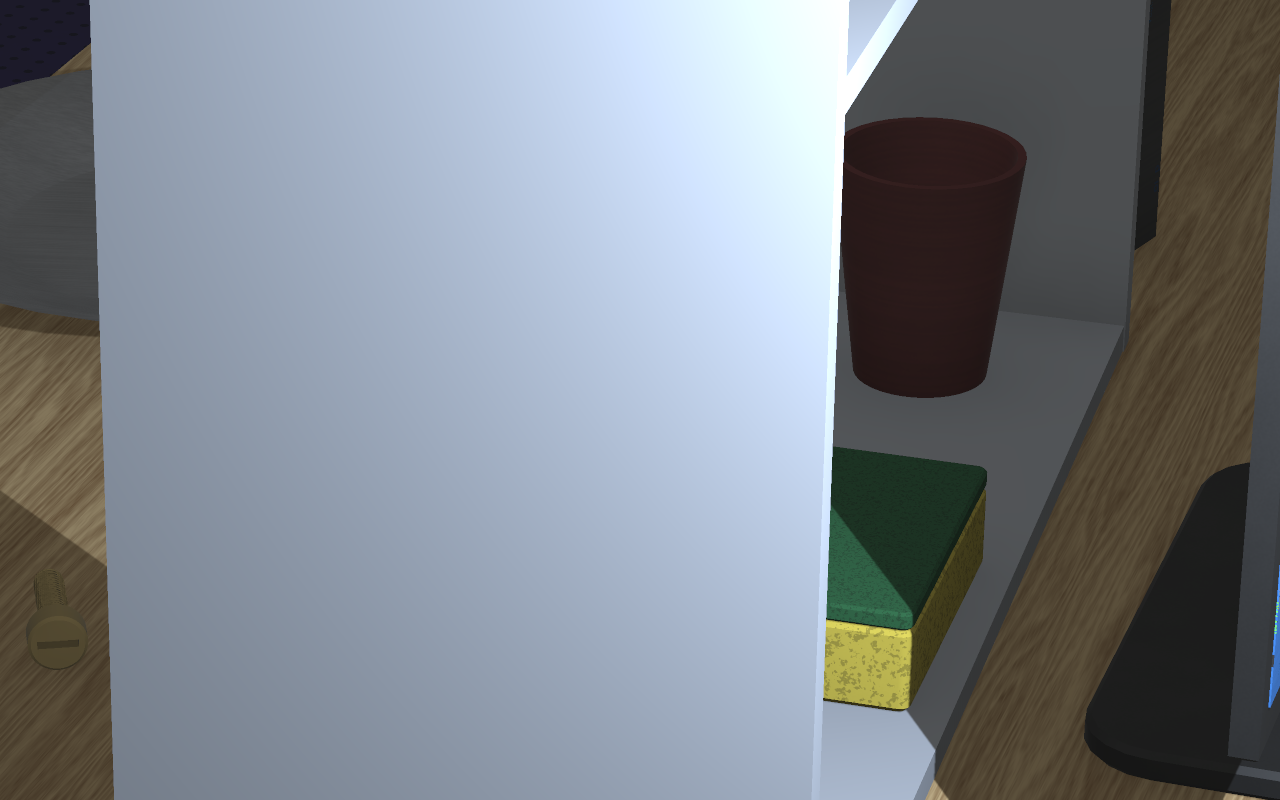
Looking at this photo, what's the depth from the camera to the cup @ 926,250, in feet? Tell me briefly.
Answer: Approximately 5.5 ft.
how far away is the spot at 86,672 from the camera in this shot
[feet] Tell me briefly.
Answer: 5.1 ft, roughly.
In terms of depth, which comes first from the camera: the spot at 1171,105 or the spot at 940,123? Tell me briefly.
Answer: The spot at 940,123, by the look of it.
